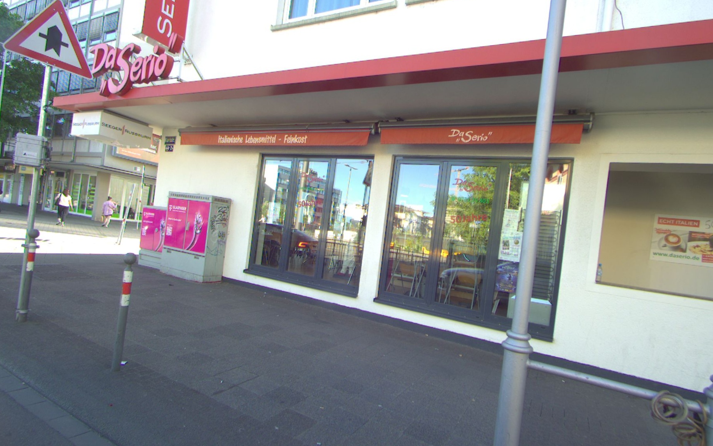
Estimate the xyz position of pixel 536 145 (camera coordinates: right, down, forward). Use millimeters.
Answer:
(928, -386, 2001)

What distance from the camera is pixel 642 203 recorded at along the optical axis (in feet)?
21.1

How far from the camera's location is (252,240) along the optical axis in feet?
26.0

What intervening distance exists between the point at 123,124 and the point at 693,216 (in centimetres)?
1126

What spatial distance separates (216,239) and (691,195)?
8.44m

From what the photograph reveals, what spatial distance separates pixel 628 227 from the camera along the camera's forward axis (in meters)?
6.49

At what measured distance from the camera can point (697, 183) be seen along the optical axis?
608cm

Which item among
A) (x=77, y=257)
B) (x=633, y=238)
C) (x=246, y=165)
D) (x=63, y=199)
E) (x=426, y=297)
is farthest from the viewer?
(x=63, y=199)

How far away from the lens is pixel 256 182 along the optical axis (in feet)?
26.0

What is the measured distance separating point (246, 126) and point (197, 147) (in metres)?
1.51

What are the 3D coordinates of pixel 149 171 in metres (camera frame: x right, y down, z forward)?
(-14.47, -3.48, 27.05)

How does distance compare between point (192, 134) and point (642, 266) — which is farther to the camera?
point (192, 134)

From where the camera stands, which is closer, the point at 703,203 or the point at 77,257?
the point at 703,203

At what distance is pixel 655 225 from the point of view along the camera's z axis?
6311mm

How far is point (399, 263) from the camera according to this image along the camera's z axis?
23.3 ft

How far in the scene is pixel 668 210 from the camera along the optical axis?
6.24 m

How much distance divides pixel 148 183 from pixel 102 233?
931cm

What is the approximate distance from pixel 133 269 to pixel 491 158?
304 inches

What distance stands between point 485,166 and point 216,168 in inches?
228

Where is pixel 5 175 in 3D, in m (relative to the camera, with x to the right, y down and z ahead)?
(-28.70, -3.75, 31.59)

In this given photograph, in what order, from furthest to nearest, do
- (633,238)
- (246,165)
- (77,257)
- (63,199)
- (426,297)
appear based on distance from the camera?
(63,199)
(77,257)
(246,165)
(633,238)
(426,297)

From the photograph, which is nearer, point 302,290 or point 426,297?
point 426,297

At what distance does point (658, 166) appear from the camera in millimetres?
4816
